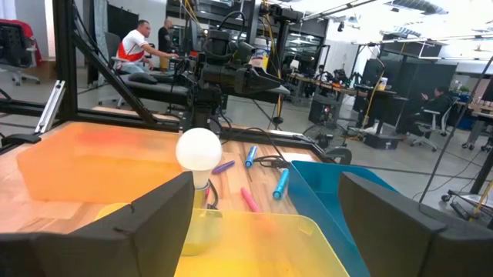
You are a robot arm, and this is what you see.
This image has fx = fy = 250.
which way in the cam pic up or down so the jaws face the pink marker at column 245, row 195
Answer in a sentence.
For the jaws to point directly at the pink marker at column 245, row 195, the camera frame direction is down.

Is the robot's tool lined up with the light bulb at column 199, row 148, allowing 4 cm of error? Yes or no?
no

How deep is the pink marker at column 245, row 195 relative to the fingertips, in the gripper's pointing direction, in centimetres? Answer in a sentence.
The along-axis distance from the fingertips to the pink marker at column 245, row 195 works out to 31.0 cm.

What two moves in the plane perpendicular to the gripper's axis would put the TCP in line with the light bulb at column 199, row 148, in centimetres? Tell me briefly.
Go 6.5 cm left and 6.0 cm down.

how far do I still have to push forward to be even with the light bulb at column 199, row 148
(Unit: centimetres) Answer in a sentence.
The approach depth from the fingertips to the light bulb at column 199, row 148 is about 18.4 cm.

